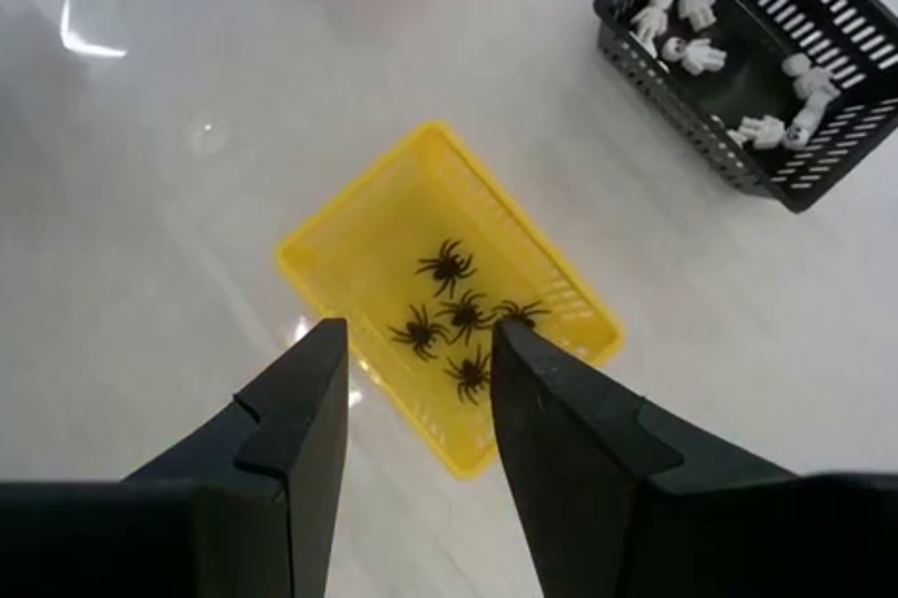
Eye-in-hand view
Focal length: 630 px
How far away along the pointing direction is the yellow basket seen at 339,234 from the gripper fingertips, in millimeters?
Approximately 248mm
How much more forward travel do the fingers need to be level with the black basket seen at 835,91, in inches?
Approximately 11.0in
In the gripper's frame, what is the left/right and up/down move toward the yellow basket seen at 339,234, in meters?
Left 0.031m, down 0.063m
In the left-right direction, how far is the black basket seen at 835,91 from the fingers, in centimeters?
Right 26.1cm
